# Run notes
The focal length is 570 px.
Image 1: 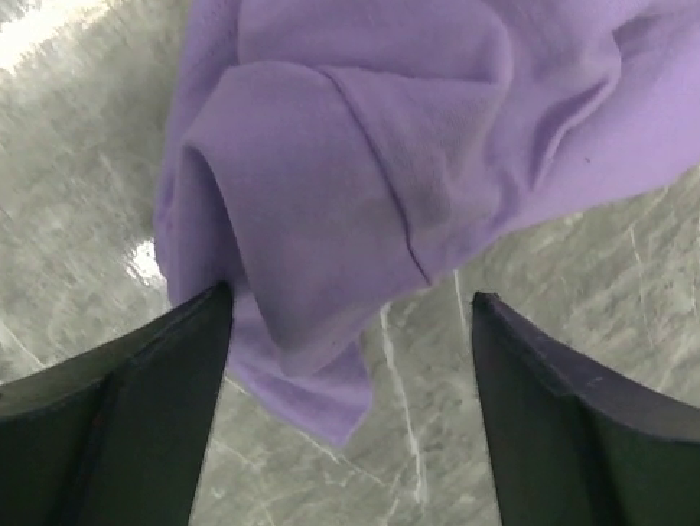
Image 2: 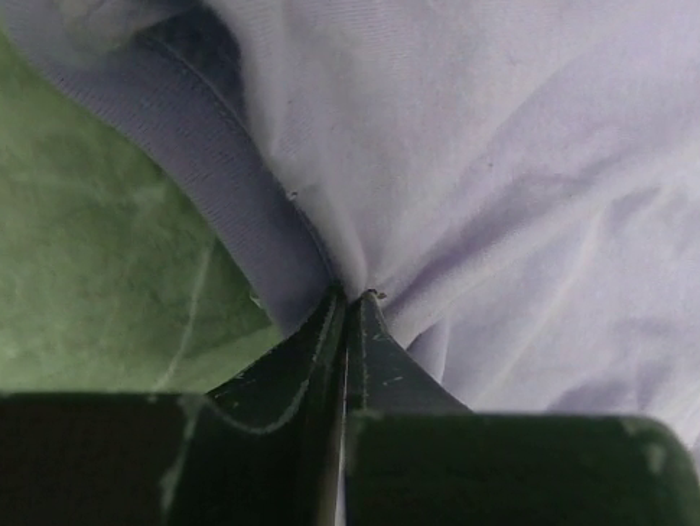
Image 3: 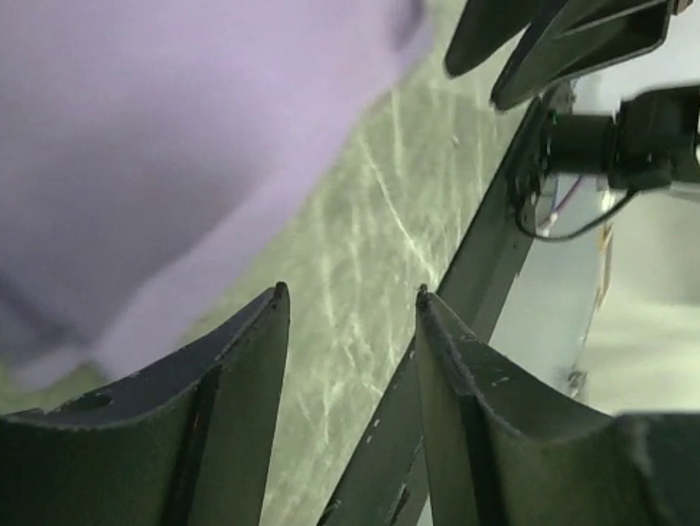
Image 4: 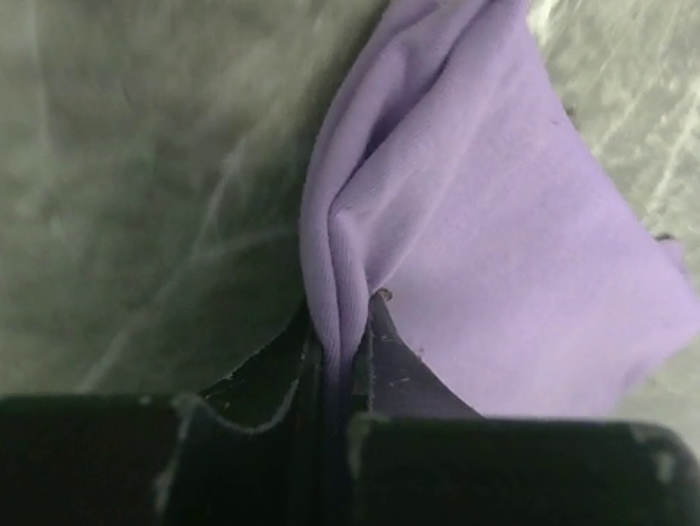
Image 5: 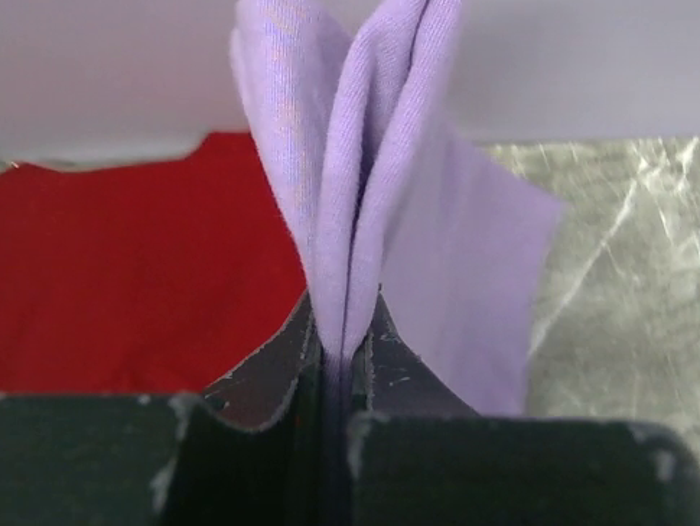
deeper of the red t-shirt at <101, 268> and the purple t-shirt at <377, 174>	the red t-shirt
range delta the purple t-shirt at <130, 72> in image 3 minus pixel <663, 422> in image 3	138 mm
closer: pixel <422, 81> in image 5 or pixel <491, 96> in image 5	pixel <422, 81> in image 5
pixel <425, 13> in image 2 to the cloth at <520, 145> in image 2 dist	51 mm
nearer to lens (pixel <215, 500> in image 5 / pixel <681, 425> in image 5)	pixel <215, 500> in image 5
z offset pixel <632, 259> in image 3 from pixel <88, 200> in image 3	948 mm
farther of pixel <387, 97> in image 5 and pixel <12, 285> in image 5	pixel <12, 285> in image 5
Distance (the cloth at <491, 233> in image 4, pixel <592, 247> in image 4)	62 mm
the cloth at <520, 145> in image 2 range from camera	154 mm
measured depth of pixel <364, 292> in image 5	109 mm
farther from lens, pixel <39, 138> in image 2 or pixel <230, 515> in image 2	pixel <39, 138> in image 2
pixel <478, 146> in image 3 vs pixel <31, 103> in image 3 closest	pixel <31, 103> in image 3
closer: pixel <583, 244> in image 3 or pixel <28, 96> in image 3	pixel <28, 96> in image 3
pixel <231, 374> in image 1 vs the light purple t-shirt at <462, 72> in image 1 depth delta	85 mm
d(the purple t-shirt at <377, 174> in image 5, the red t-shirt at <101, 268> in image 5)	269 mm
